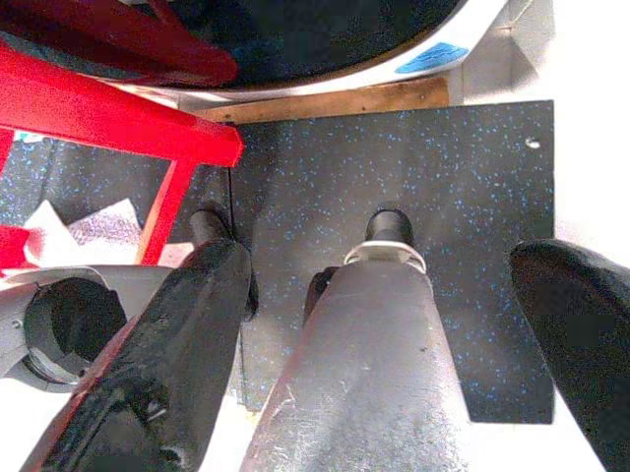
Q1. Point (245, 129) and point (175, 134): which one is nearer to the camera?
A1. I'd say point (175, 134).

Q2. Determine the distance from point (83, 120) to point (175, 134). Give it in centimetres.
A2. Around 12.3 cm, point to point.

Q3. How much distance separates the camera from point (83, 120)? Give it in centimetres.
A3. Around 37.1 cm.

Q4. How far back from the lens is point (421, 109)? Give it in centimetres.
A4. The depth is 57.3 cm.

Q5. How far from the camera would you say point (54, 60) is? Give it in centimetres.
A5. Around 41.0 cm.

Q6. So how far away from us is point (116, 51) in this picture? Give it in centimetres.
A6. 41.1 cm or so.

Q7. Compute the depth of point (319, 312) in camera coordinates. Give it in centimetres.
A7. 16.8 cm.

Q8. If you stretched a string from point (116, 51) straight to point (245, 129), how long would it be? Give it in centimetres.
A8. 23.7 cm

